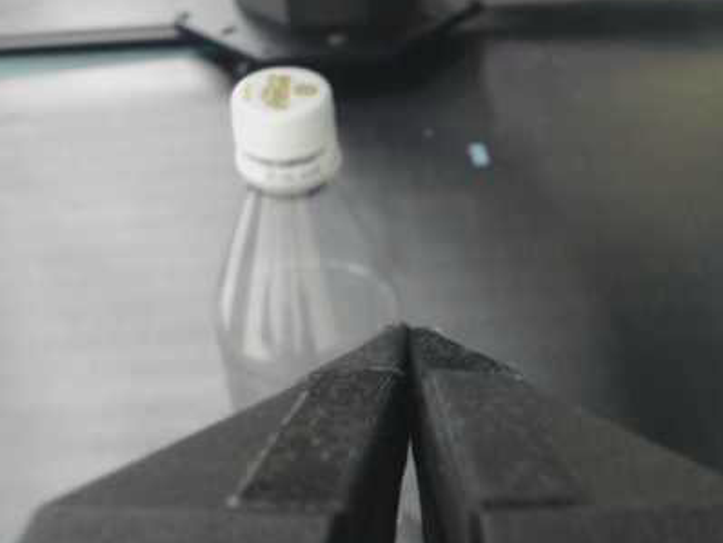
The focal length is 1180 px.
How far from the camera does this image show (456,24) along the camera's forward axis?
2.635ft

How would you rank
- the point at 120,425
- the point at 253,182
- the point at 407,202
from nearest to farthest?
the point at 253,182, the point at 120,425, the point at 407,202

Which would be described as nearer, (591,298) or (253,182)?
(253,182)

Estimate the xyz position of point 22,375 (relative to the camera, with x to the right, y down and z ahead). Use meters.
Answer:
(-0.162, 0.050, 0.569)

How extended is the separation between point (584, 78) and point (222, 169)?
0.771 feet

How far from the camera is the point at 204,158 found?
0.710 meters

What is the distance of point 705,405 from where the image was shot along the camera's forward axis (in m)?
0.509

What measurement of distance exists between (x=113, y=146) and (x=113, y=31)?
14.7 cm

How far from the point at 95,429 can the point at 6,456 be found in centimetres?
4.0

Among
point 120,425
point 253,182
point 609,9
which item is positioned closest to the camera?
point 253,182

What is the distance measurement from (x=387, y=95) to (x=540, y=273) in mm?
206

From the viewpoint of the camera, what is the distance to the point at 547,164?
0.671 meters

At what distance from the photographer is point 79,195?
27.09 inches

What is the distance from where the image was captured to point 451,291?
58.8 cm

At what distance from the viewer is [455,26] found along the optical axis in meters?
0.812

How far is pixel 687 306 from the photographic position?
0.563 metres

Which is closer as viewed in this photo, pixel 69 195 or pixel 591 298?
pixel 591 298

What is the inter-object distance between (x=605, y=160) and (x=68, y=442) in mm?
334

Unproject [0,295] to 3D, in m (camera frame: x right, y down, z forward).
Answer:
(-0.187, 0.012, 0.620)

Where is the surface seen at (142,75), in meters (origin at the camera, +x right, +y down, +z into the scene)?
(-0.146, -0.131, 0.798)

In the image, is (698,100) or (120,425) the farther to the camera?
(698,100)

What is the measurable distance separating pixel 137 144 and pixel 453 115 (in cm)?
19.4

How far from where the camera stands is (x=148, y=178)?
2.285 feet
